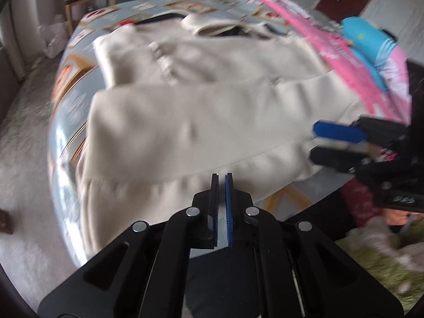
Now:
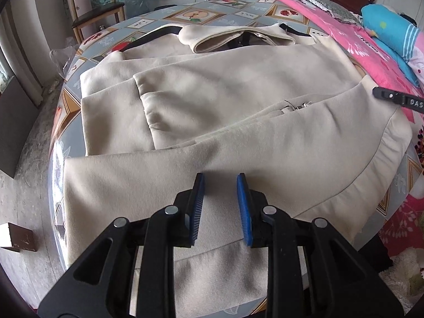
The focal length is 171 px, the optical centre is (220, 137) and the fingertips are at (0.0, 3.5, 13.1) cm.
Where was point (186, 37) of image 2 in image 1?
[190, 23]
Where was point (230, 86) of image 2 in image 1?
[224, 62]
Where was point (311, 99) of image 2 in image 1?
[283, 78]
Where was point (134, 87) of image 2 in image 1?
[151, 52]
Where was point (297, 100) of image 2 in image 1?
[275, 76]
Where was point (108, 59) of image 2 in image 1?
[122, 30]
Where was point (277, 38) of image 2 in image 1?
[260, 35]
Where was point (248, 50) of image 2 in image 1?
[237, 40]
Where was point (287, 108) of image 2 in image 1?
[265, 80]
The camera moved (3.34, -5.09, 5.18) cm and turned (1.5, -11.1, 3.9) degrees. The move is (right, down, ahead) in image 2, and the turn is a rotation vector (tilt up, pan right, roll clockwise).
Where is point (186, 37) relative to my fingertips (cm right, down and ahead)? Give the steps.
Match in image 1: (190, 23)
Lens distortion: too large to triangulate
Estimated depth ≈ 22.1 cm
Right of the camera ≈ -5.1 cm
Down from the camera ≈ -15.0 cm
Offset = (right, down, depth) - fingertips = (-5.1, -15.0, 22.1) - (0.0, 3.5, 13.1) = (-5.1, -18.5, 9.0) cm
If I closed now, would that point be between the fingertips? no
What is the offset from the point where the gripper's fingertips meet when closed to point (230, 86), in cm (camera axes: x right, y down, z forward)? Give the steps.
Match in image 1: (224, 62)
Lens distortion: small
Without the rotation = (224, 62) rotated by (-1.5, 11.1, -3.9) degrees = (252, 65)
Parallax in x = 252 - 230 = 22 px
Pixels from centre = 252 - 220 = 32 px
Depth = (focal length × move right - pixels from centre × move ahead) / parallax = (171 × 3.34 - 32 × 5.18) / 22 = (571.14 - 165.76) / 22 = 405.38 / 22 = 18.4 cm
Right of the camera ≈ 1.1 cm
Down from the camera ≈ -5.7 cm
Offset = (right, down, depth) - fingertips = (1.1, -5.7, 18.4) - (0.0, 3.5, 13.1) = (1.1, -9.2, 5.3) cm
If I closed now, would that point be between the fingertips? no
